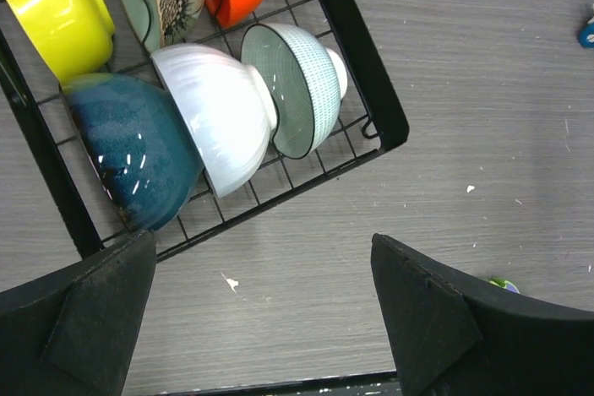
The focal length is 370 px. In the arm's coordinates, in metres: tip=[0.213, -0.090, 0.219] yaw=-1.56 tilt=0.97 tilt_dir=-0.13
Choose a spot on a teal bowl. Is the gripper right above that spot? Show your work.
Teal bowl: at (140, 149)
Going straight down, the gripper lands at: (221, 232)
Error right in the picture ≈ -0.059 m
Error up in the picture ≈ 0.052 m
Picture right, in the arm's axes = (cos(yaw), sin(yaw)) = (cos(-1.56), sin(-1.56)) = (0.011, -1.000)
Picture up, in the arm's axes = (-sin(yaw), cos(yaw)) = (1.000, 0.011)
Move = error right × picture right + error up × picture up = -0.059 × (0.011, -1.000) + 0.052 × (1.000, 0.011) = (0.051, 0.060) m
Target = tip + move = (0.213, -0.090) + (0.051, 0.060) = (0.264, -0.030) m
Distance to move = √(0.051² + 0.060²) = 0.079 m
Lined up (within 0.02 m)? 0.079 ≥ 0.02, so no
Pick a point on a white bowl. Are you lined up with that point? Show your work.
White bowl: at (217, 88)
Going straight down, the gripper lands at: (221, 232)
Error right in the picture ≈ -0.014 m
Error up in the picture ≈ 0.093 m
Picture right, in the arm's axes = (cos(yaw), sin(yaw)) = (cos(-1.56), sin(-1.56)) = (0.011, -1.000)
Picture up, in the arm's axes = (-sin(yaw), cos(yaw)) = (1.000, 0.011)
Move = error right × picture right + error up × picture up = -0.014 × (0.011, -1.000) + 0.093 × (1.000, 0.011) = (0.093, 0.015) m
Target = tip + move = (0.213, -0.090) + (0.093, 0.015) = (0.306, -0.075) m
Distance to move = √(0.093² + 0.015²) = 0.094 m
Lined up (within 0.02 m)? 0.094 ≥ 0.02, so no
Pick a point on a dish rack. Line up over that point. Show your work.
Dish rack: at (374, 122)
Going straight down, the gripper lands at: (221, 232)
Error right in the picture ≈ 0.144 m
Error up in the picture ≈ 0.106 m
Picture right, in the arm's axes = (cos(yaw), sin(yaw)) = (cos(-1.56), sin(-1.56)) = (0.011, -1.000)
Picture up, in the arm's axes = (-sin(yaw), cos(yaw)) = (1.000, 0.011)
Move = error right × picture right + error up × picture up = 0.144 × (0.011, -1.000) + 0.106 × (1.000, 0.011) = (0.108, -0.143) m
Target = tip + move = (0.213, -0.090) + (0.108, -0.143) = (0.321, -0.233) m
Distance to move = √(0.108² + (-0.143)²) = 0.179 m
Lined up before moving (within 0.02 m)? 0.179 ≥ 0.02, so no
